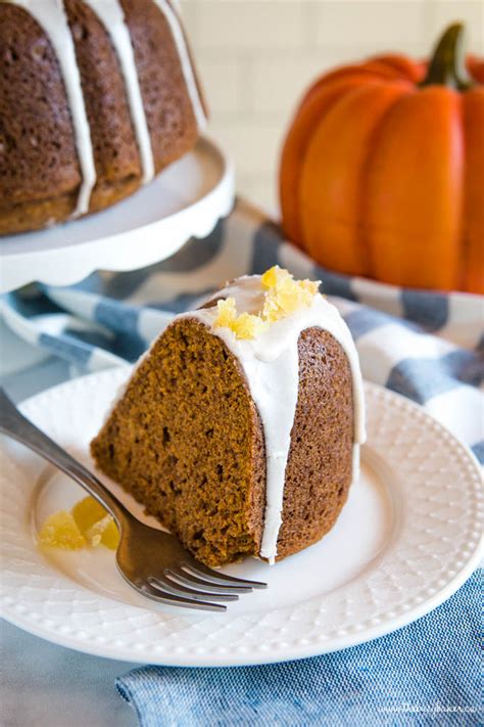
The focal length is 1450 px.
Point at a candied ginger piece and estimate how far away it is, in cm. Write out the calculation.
Pixel: (285, 293)
Edge pixels: (264, 300), (319, 283)
Span in pixels = sqrt((319 - 264)^2 + (300 - 283)^2) = 58 px
True span ≈ 1.7 cm
Distance = focal length * true span / span in pixels = 1450 * 1.7 / 58 = 42.5 cm
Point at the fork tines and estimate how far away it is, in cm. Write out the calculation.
Pixel: (197, 587)
Edge pixels: (141, 587), (265, 587)
Span in pixels = 265 - 141 = 124 px
True span ≈ 3.6 cm
Distance = focal length * true span / span in pixels = 1450 * 3.6 / 124 = 42.1 cm
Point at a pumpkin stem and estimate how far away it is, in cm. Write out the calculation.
Pixel: (449, 60)
Edge pixels: (445, 85), (454, 23)
Span in pixels = sqrt((454 - 445)^2 + (85 - 23)^2) = 63 px
True span ≈ 2.8 cm
Distance = focal length * true span / span in pixels = 1450 * 2.8 / 63 = 64.4 cm
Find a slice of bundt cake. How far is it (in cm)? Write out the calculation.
Pixel: (242, 422)
Edge pixels: (187, 547), (305, 281)
Span in pixels = sqrt((305 - 187)^2 + (547 - 281)^2) = 291 px
True span ≈ 8.7 cm
Distance = focal length * true span / span in pixels = 1450 * 8.7 / 291 = 43.4 cm
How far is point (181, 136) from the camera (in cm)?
57.0
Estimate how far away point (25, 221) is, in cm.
52.1
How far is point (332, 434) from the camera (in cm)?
44.6
